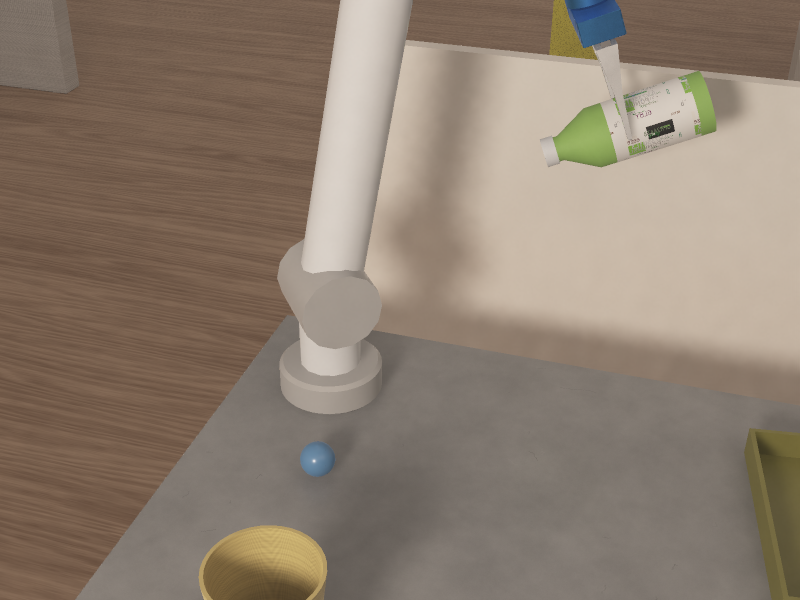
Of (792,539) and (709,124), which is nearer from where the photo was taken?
(792,539)

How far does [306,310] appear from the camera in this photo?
39.82 inches

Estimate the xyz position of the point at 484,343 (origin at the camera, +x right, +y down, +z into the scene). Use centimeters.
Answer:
(11.3, 5.8, 144.0)

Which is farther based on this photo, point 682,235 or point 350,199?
point 682,235

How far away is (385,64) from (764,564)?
0.54 m

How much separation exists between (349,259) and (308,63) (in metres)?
3.16

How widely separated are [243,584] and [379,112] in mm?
418

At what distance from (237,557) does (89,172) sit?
8.608ft

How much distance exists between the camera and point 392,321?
1.47 m

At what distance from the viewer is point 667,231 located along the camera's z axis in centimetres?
128.0

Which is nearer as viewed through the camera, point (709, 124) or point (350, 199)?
point (350, 199)

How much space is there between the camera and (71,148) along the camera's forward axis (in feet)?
11.04

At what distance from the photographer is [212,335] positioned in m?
2.47

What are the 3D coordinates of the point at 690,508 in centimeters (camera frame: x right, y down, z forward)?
(26.1, 18.8, 96.9)

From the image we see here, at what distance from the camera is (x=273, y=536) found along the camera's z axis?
0.79 metres

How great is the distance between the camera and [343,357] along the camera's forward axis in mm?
1072

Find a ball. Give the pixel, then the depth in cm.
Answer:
(317, 459), 98.2 cm

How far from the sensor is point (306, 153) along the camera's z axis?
3.35 m
